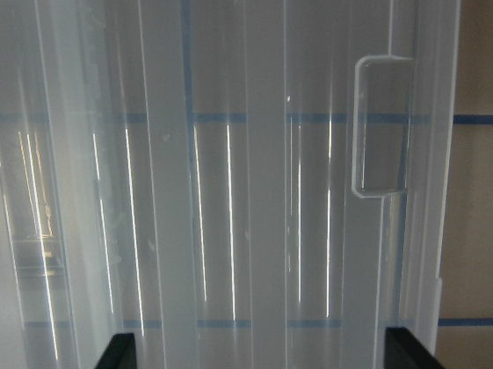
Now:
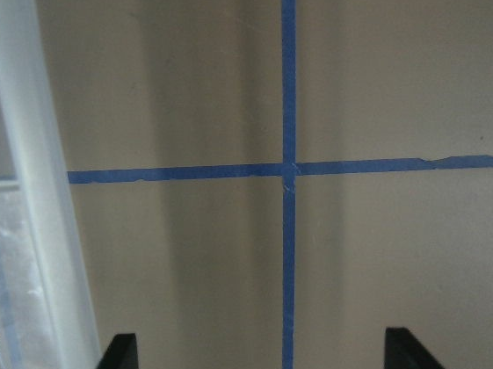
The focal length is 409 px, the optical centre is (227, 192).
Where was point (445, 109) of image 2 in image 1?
out of view
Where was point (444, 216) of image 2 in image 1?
out of view
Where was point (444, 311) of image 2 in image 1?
out of view
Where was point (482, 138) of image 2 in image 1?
out of view
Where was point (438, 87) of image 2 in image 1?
out of view
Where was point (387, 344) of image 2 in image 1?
on the gripper
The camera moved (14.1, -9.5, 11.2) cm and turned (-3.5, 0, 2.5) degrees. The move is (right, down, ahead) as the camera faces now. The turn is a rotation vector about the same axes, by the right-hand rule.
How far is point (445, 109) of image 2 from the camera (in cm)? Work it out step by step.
In image 1: out of view, so can't triangulate
Estimated depth ≈ 30.6 cm
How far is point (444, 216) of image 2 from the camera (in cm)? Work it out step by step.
In image 1: out of view, so can't triangulate
Estimated depth ≈ 33.1 cm
